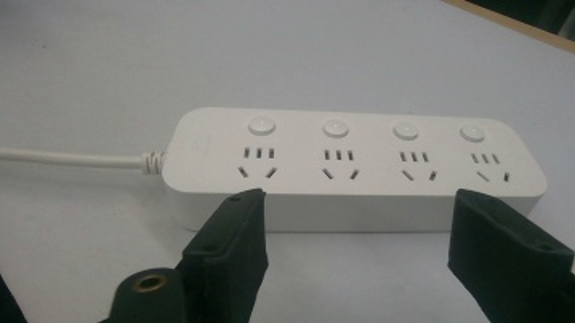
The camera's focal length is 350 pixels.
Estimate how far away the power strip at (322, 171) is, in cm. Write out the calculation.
Real size ≈ 20.0 cm
Endpoints: (164, 168), (543, 176)
Size in the image = sqrt((543 - 164)^2 + (176 - 168)^2) = 379 px
Distance = focal length * real size / size in the image = 350 * 20.0 / 379 = 18.5 cm
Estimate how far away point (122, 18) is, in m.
0.335
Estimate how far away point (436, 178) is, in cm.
18.0
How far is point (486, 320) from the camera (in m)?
0.165
